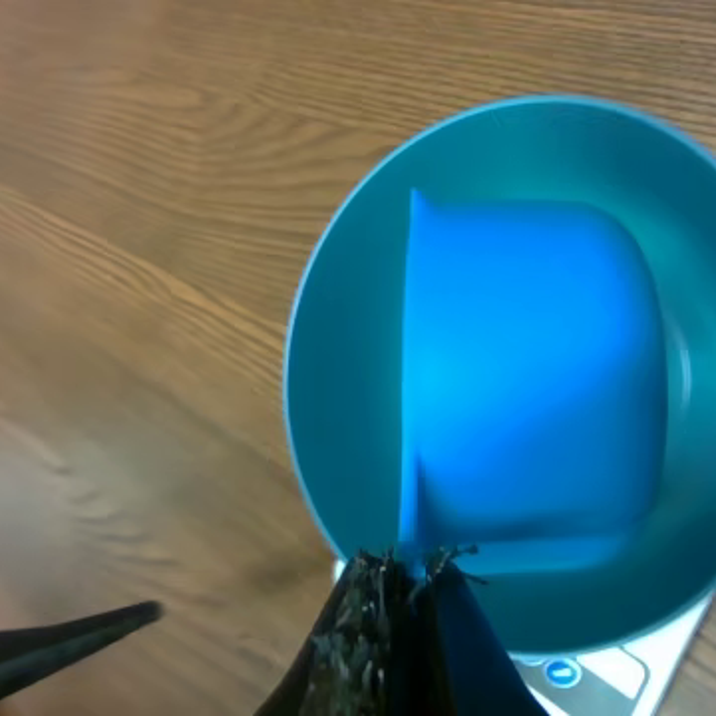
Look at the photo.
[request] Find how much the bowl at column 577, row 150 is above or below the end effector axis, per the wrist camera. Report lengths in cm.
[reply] Up 4.5 centimetres.
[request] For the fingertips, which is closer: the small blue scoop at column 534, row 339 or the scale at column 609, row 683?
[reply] The small blue scoop.
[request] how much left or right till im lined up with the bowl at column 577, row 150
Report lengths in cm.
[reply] Right 5.0 centimetres.
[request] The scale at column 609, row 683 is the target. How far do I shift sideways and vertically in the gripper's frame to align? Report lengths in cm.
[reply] Right 7.2 centimetres, down 14.5 centimetres.
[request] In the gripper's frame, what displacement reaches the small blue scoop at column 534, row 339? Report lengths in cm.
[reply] Right 1.9 centimetres, up 2.8 centimetres, forward 2.9 centimetres.
